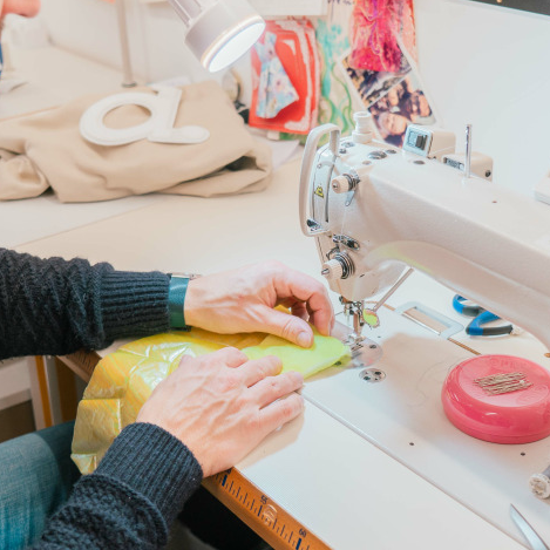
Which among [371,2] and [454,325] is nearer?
[454,325]

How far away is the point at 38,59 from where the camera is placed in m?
2.63

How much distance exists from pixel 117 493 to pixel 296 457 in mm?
194

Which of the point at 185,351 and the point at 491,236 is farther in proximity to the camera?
the point at 185,351

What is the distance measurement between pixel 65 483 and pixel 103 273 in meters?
0.31

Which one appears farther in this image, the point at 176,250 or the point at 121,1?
the point at 121,1

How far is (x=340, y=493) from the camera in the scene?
2.79 feet

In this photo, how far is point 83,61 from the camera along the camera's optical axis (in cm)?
256

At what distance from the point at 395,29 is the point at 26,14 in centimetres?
87

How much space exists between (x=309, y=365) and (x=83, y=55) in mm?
1902

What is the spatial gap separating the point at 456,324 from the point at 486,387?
20cm

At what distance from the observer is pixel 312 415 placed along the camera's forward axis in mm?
964

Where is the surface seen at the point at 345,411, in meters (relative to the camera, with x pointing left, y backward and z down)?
(-0.08, -0.97, 0.16)

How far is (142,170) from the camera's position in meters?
1.54

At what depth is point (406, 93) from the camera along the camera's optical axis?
152 cm

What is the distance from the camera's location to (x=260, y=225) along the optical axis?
4.75ft

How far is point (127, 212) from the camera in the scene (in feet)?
5.00

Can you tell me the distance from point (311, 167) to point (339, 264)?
0.12 m

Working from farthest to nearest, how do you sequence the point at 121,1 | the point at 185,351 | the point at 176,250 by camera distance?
the point at 121,1 → the point at 176,250 → the point at 185,351

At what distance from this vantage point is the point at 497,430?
906mm

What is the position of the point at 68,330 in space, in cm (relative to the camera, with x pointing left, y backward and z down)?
(28, -112, 7)

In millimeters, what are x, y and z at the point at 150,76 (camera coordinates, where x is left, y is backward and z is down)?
(351, -2318, -559)

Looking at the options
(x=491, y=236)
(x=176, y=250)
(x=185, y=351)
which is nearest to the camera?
(x=491, y=236)
